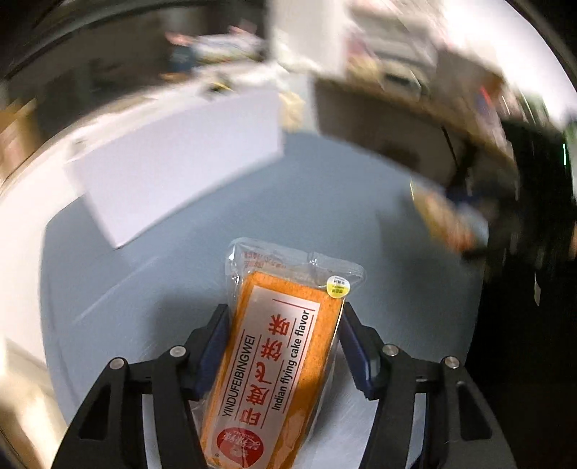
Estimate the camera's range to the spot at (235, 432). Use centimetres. 7.8 centimetres
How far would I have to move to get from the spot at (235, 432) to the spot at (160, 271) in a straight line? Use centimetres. 18.7 centimetres
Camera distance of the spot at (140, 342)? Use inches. 6.4 inches
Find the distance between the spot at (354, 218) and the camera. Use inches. 10.8 inches
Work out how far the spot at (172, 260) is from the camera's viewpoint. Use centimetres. 22.4 centimetres
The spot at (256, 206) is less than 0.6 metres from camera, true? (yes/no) yes
